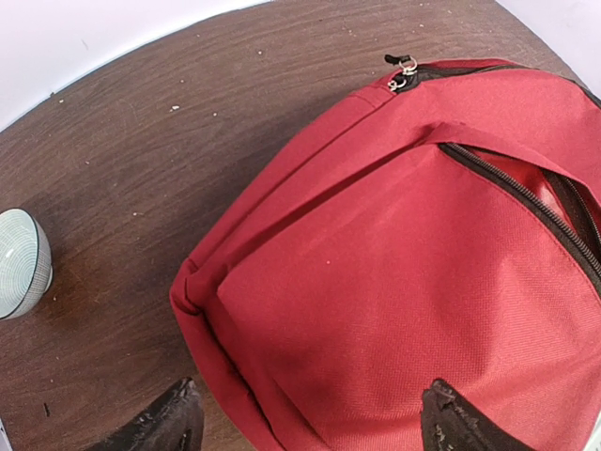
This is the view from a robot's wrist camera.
**Question:** For this image, determine the depth of pixel (184, 203). (in cm) A rough figure will do. Just the number.
**Answer:** 30

**Question:** Is pixel (354, 104) more in the foreground than pixel (192, 399)? (yes/no)
**Answer:** No.

**Question:** For my depth test, please say which of pixel (195, 366) and pixel (341, 54) is the farther object.
**Answer:** pixel (341, 54)

**Question:** What's the camera depth reading for pixel (539, 269) in cm? A rough figure will do. Just the number.
**Answer:** 12

**Question:** Tell me how far into the scene pixel (547, 167) sits, measured from the camera. (in cm) A rough figure will do. Just the number.
**Answer:** 15

**Question:** Estimate the real-world distance between pixel (539, 269) and pixel (341, 54). (in cm) A rough figure will do. Just the number.
**Answer:** 38

